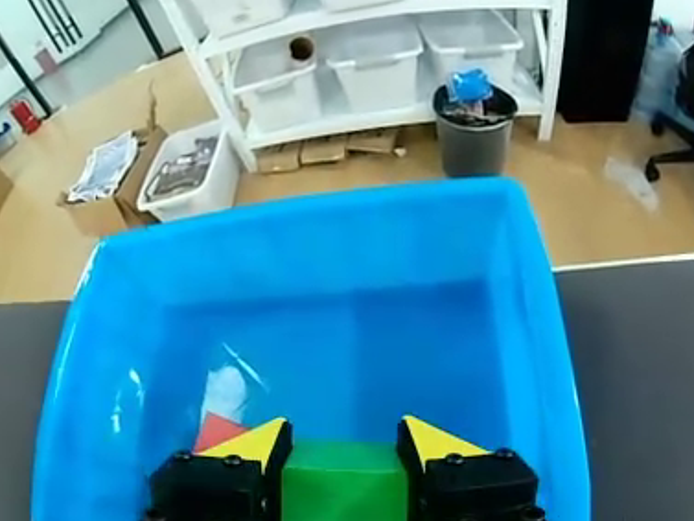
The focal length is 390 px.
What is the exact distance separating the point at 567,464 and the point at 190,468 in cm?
9.8

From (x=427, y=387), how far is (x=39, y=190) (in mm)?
2743

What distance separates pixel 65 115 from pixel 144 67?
34.56 inches

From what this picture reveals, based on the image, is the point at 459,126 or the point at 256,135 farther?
the point at 256,135

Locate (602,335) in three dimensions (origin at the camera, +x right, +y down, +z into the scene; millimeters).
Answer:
(132, 38, 168)

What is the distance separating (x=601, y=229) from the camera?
1.00 metres

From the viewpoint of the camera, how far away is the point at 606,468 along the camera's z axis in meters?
0.13

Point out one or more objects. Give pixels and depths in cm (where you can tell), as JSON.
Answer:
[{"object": "green cube", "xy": [341, 507], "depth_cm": 8.0}, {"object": "red cube", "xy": [216, 433]}]

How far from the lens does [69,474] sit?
0.14m

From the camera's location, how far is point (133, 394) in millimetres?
200

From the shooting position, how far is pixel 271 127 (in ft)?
4.38

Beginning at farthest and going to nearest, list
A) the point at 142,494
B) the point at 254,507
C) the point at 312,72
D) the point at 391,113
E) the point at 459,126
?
1. the point at 391,113
2. the point at 312,72
3. the point at 459,126
4. the point at 142,494
5. the point at 254,507

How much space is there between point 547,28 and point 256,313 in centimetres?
124.4

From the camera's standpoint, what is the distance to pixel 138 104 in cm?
210.8

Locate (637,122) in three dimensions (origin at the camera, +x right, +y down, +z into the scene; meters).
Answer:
(1.212, -0.607, 1.228)

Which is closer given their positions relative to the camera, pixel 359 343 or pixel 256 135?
pixel 359 343

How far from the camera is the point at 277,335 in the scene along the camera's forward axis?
0.21 metres

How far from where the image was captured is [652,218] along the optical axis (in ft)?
3.23
